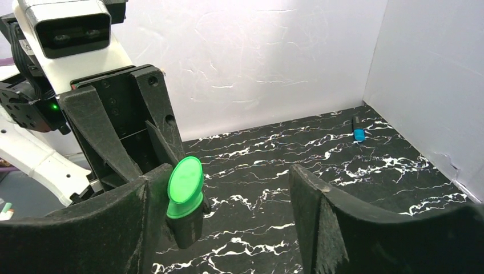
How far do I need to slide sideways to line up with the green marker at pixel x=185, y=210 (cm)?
Left 2.8 cm
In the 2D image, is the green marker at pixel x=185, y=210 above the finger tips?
No
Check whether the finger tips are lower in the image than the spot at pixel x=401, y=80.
Yes
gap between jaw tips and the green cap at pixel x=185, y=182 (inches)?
1.1 in
